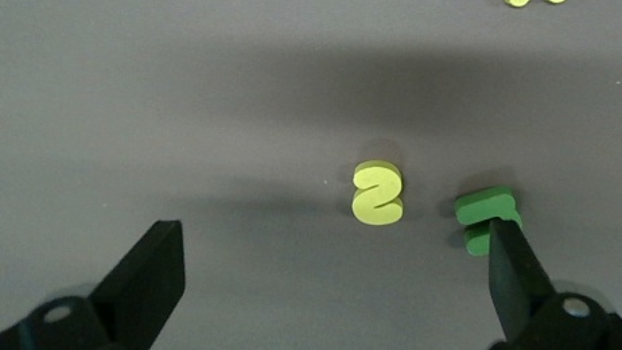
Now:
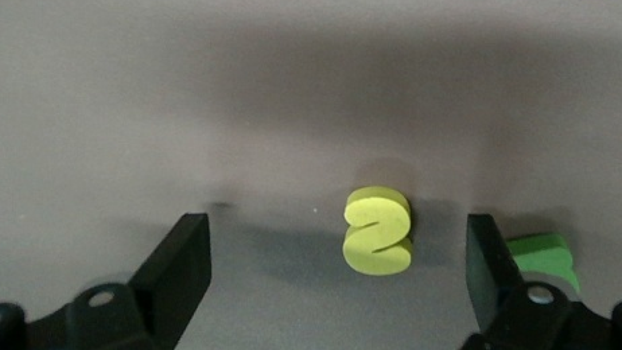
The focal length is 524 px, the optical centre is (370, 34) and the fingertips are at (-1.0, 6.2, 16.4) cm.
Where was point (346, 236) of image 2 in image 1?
[355, 196]
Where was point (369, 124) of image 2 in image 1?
[366, 114]
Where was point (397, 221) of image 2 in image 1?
[392, 184]
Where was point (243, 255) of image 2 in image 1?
[271, 220]
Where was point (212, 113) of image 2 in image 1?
[245, 115]
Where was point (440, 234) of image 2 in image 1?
[423, 192]
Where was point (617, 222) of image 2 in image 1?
[546, 174]
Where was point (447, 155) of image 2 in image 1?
[424, 133]
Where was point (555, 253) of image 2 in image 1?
[502, 198]
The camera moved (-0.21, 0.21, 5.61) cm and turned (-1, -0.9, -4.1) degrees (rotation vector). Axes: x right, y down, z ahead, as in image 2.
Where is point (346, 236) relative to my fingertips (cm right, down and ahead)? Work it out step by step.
Same point in image 1: (355, 196)
Lens distortion: small
Corrected for the turn = (355, 196) rotated by (1, 0.9, 4.1) degrees = (352, 185)
Shift in y = 185 - 236 = -51 px
Pixels from centre = 185 - 34 = 151 px
Depth = (focal length * move down - pixels from centre * move ahead) / shift = (524 * 0.21 - 151 * 5.61) / (-51) = (110.04 - 847.11) / (-51) = -737.07 / (-51) = 14.5 cm
Right of the camera = (x - centre x) * depth / focal length = (346 - 370) * 14.5 / 524 = -0.7 cm
Down from the camera = (y - centre y) * depth / focal length = (236 - 34) * 14.5 / 524 = 5.6 cm
Offset = (right, down, depth) - fingertips = (-0.7, 5.6, 14.5) - (-1.0, 6.2, 16.4) = (0.3, -0.6, -1.9) cm
If I closed now, would that point be between the fingertips? yes
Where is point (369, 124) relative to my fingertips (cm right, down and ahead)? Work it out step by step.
Same point in image 1: (366, 114)
Lens distortion: small
Corrected for the turn = (366, 114) rotated by (1, 0.9, 4.1) degrees = (369, 104)
Shift in y = 104 - 124 = -20 px
Pixels from centre = 104 - 34 = 70 px
Depth = (focal length * move down - pixels from centre * move ahead) / shift = (524 * 0.21 - 70 * 5.61) / (-20) = (110.04 - 392.7) / (-20) = -282.66 / (-20) = 14.1 cm
Right of the camera = (x - centre x) * depth / focal length = (369 - 370) * 14.1 / 524 = 0.0 cm
Down from the camera = (y - centre y) * depth / focal length = (124 - 34) * 14.1 / 524 = 2.4 cm
Offset = (right, down, depth) - fingertips = (0.0, 2.4, 14.1) - (-1.0, 6.2, 16.4) = (1.0, -3.8, -2.3) cm
If I closed now, would that point be between the fingertips? no
